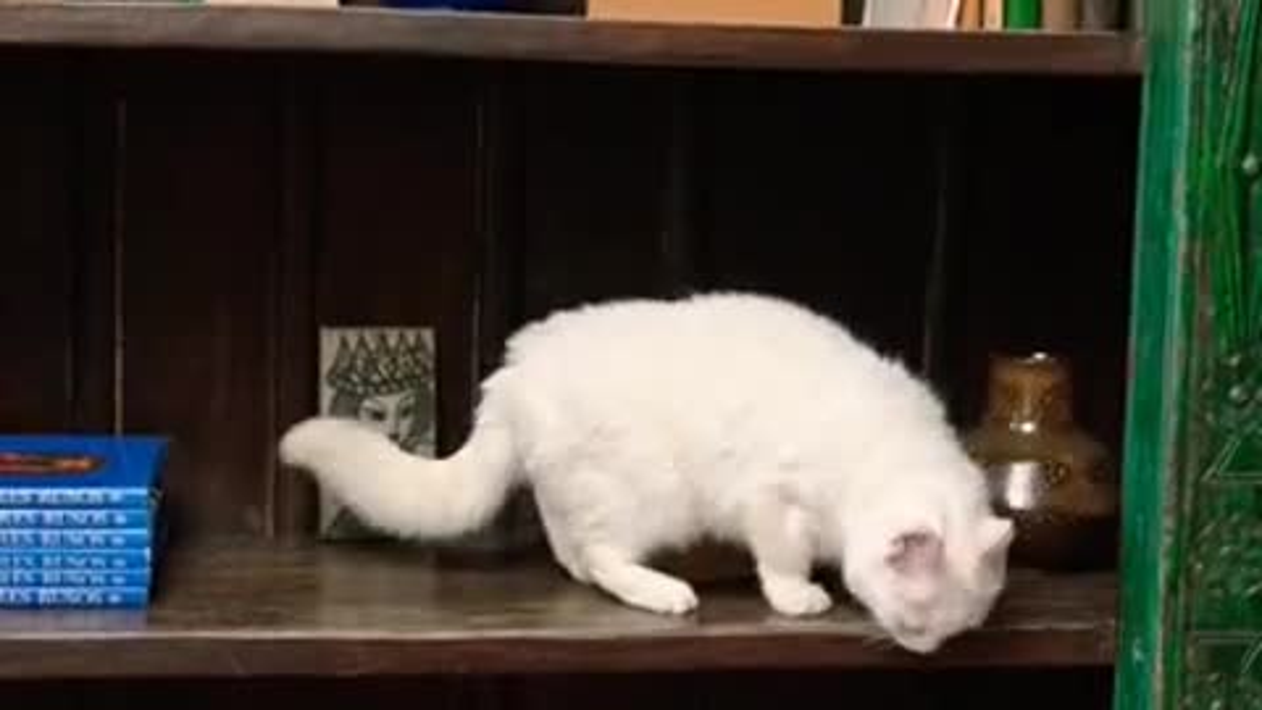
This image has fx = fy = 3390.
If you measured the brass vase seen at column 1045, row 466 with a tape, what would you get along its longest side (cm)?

17.0 centimeters.

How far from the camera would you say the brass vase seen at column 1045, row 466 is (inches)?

101.9 inches.

